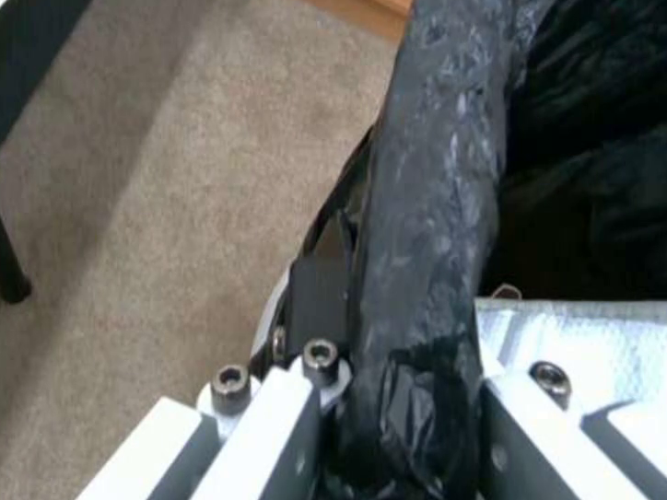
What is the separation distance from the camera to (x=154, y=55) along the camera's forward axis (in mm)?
714

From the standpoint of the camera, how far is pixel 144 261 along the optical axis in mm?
565

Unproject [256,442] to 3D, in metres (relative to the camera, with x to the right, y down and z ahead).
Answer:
(-0.013, 0.023, 0.073)

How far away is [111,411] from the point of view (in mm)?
483

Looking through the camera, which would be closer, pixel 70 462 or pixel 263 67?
pixel 70 462

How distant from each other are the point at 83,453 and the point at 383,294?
0.490 metres

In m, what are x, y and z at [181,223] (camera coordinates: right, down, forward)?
(-0.208, -0.027, 0.605)

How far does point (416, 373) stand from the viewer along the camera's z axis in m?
0.078

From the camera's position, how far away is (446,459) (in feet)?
0.260

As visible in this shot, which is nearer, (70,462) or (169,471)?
(169,471)

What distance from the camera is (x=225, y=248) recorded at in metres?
0.611

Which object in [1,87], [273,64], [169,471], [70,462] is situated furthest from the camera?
[273,64]

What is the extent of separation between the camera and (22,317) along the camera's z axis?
0.492 m

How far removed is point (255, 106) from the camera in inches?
29.03

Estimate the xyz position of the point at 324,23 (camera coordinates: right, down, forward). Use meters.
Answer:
(-0.018, -0.335, 0.884)

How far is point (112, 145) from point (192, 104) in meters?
0.132

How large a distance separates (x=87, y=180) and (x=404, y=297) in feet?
2.021

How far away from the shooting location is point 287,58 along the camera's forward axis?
2.652 feet

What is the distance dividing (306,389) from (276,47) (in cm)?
79.1

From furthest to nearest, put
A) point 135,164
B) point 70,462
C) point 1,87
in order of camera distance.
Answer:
point 135,164 > point 70,462 > point 1,87

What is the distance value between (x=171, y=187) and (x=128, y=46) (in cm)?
22.0

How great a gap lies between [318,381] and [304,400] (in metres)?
0.010

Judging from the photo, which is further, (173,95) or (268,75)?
(268,75)
